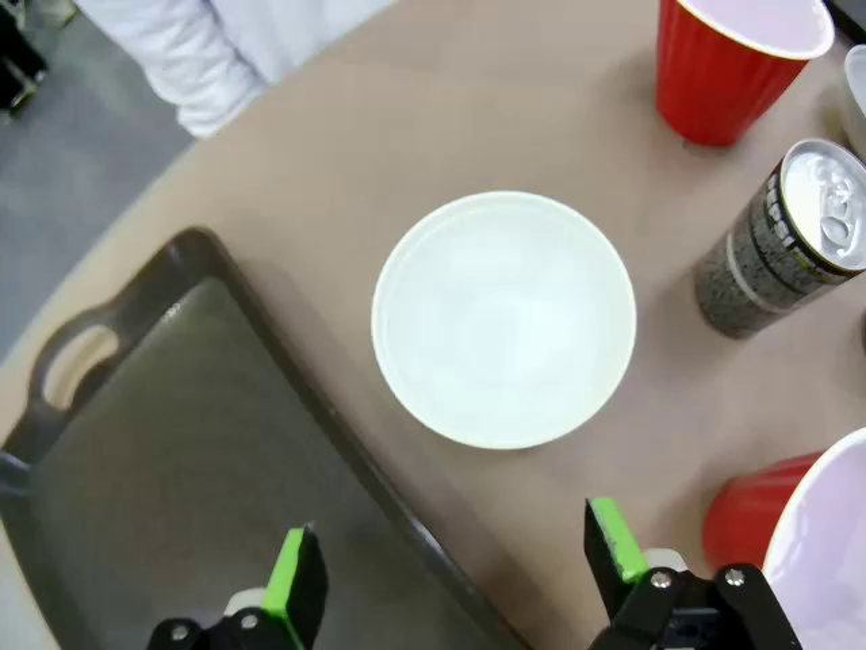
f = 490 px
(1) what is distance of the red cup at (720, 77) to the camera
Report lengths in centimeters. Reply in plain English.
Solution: Measured from the camera, the red cup at (720, 77) is 18.6 cm away.
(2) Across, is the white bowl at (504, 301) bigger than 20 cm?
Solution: no
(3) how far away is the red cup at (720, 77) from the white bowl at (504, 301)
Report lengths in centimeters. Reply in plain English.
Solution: The white bowl at (504, 301) and the red cup at (720, 77) sit about 15.6 cm from each other.
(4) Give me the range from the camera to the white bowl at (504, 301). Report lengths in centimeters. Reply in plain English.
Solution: The depth of the white bowl at (504, 301) is 20.4 cm.
